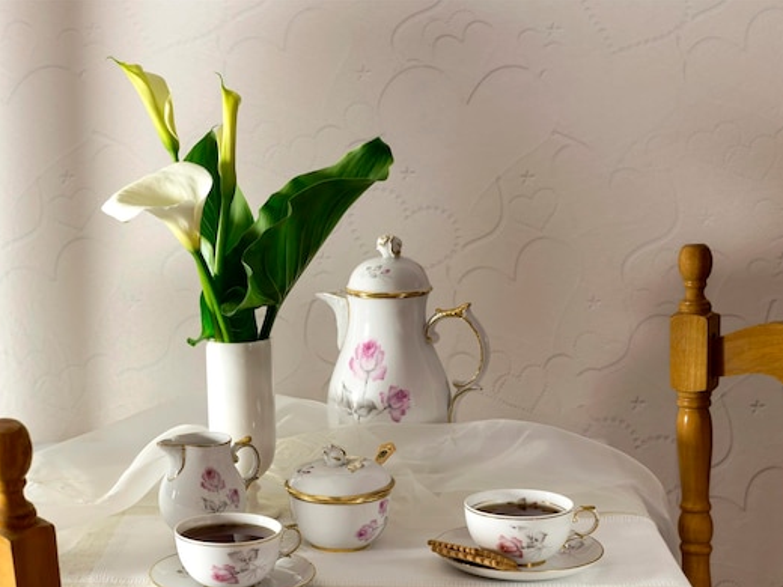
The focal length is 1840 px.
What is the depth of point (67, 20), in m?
2.074
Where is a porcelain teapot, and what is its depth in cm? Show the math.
Location: (392, 345)
Edge pixels: (381, 237), (401, 420)
Apparent span = sqrt((401 - 381)^2 + (420 - 237)^2) = 184 px
Physical span: about 18.5 cm
Depth = focal length * physical span / apparent span = 1840 * 18.5 / 184 = 185.0 cm
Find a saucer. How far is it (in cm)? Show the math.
Location: (542, 572)
Edge pixels: (440, 557), (597, 560)
Apparent span = sqrt((597 - 440)^2 + (560 - 557)^2) = 157 px
Physical span: about 13.6 cm
Depth = focal length * physical span / apparent span = 1840 * 13.6 / 157 = 159.4 cm
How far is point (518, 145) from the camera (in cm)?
205.6
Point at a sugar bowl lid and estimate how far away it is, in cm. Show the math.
Location: (342, 477)
Edge pixels: (285, 485), (390, 474)
Apparent span = sqrt((390 - 285)^2 + (485 - 474)^2) = 106 px
Physical span: about 9.4 cm
Depth = focal length * physical span / apparent span = 1840 * 9.4 / 106 = 163.2 cm
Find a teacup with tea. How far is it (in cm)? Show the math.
Location: (526, 523)
Edge pixels: (466, 520), (597, 526)
Apparent span = sqrt((597 - 466)^2 + (526 - 520)^2) = 131 px
Physical span: about 11.3 cm
Depth = focal length * physical span / apparent span = 1840 * 11.3 / 131 = 158.7 cm
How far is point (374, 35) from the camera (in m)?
2.046
